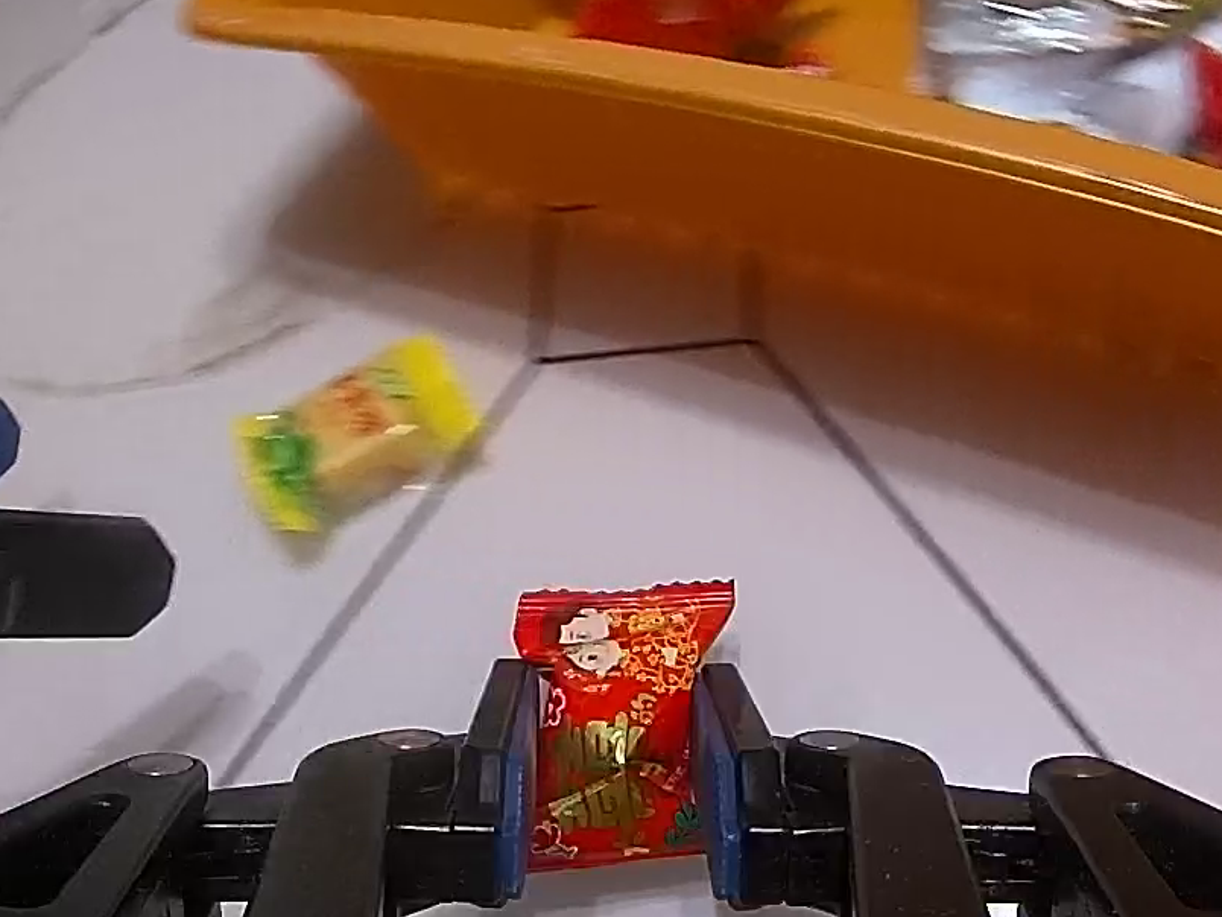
(1) Going by the photo, to move the orange tray at column 918, row 219 to where the red printed candy at column 616, row 736 is, would you go right or left?
Solution: left
(2) Which way in the image, up or down, should the robot move the yellow candy at column 357, row 440 to put it at the orange tray at column 918, row 219?
Solution: up
(3) Estimate the width of the yellow candy at column 357, row 440: is it above 6 cm? Write 1 for yes and 0 for no.
Solution: 0
(4) With the yellow candy at column 357, row 440 as reference, answer right or left: where is the red printed candy at column 616, row 736 in the image?
Solution: right
